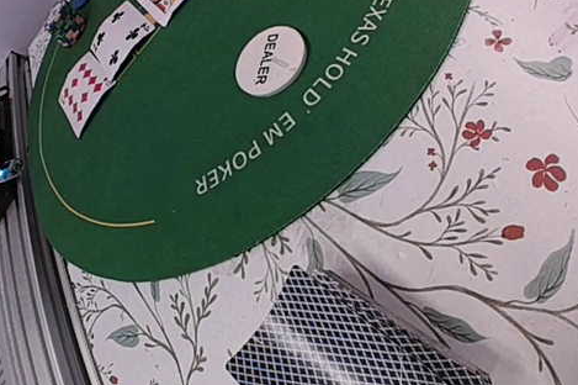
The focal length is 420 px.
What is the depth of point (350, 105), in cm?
20.2
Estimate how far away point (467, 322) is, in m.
0.148
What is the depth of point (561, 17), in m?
0.149
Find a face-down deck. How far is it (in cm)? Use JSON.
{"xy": [356, 380], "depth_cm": 14.5}
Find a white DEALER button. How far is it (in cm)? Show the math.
Position in the image: (270, 59)
Endpoints: (242, 90), (300, 32)
Span in pixels = √((300 - 242)² + (90 - 32)²) = 82 px
Physical span ≈ 4.8 cm
Depth = focal length × physical span / span in pixels = 420 × 4.8 / 82 = 24.6 cm
